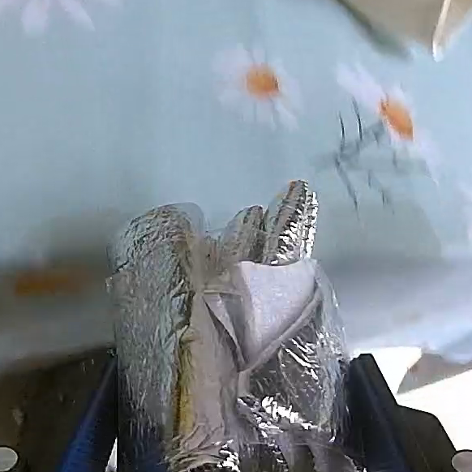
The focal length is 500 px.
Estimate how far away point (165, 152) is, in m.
0.170
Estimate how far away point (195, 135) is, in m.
0.178
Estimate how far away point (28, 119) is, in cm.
15.2
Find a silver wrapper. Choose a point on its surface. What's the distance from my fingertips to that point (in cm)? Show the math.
Where the fingertips would meet: at (238, 371), depth ~ 13.1 cm
Silver wrapper: at (234, 444), depth ~ 8.7 cm
Forward = object depth - fingertip depth = 8.7 - 13.1 = -4.4 cm
Right of the fingertips ~ -0.1 cm
Down from the fingertips ~ 0.2 cm
Total distance = sqrt(forward**2 + right**2 + down**2) = sqrt((-4.4)**2 + (-0.1)**2 + 0.2**2) = 4.4 cm
